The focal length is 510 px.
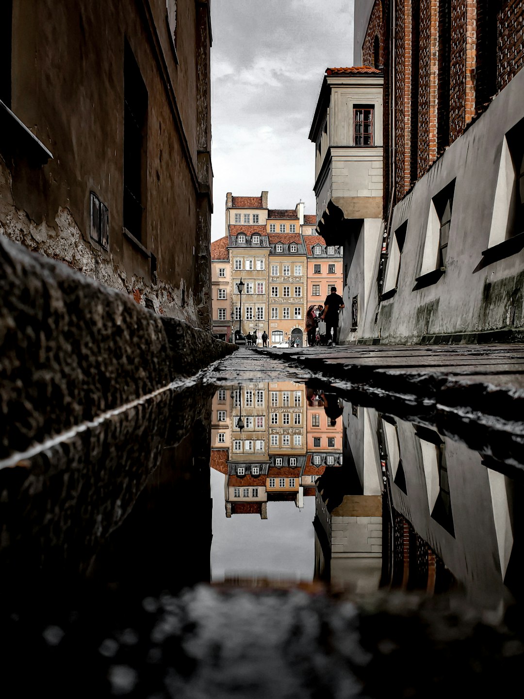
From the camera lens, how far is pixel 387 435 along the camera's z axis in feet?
4.39

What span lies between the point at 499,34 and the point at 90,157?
5.72m

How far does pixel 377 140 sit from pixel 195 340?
36.4 ft

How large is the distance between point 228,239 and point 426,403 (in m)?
48.5

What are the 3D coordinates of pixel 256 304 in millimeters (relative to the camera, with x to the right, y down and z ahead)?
(-462, -4113, 46250)

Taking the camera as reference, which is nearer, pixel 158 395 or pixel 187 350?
pixel 158 395

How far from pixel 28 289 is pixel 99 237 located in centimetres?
263

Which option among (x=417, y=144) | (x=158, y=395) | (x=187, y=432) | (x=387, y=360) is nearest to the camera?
(x=187, y=432)

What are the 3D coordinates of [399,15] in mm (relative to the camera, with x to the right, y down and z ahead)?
(2847, -6938, 10594)

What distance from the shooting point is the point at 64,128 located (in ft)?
8.95

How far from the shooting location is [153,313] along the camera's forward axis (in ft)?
6.43

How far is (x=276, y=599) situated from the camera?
38 centimetres

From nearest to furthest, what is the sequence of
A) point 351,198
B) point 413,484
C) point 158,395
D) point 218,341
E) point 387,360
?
point 413,484, point 158,395, point 387,360, point 218,341, point 351,198

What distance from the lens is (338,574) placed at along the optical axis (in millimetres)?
438

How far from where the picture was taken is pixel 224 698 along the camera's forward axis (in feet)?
0.86

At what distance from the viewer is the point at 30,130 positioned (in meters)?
2.28

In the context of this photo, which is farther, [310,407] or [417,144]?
[417,144]

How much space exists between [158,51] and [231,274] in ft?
136

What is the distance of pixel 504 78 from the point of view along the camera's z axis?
6098 mm

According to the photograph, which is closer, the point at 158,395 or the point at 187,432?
the point at 187,432

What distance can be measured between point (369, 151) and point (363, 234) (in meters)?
1.97

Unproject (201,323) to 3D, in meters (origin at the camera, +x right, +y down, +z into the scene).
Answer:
(-1.09, -0.47, 9.15)

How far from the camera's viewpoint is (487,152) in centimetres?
613
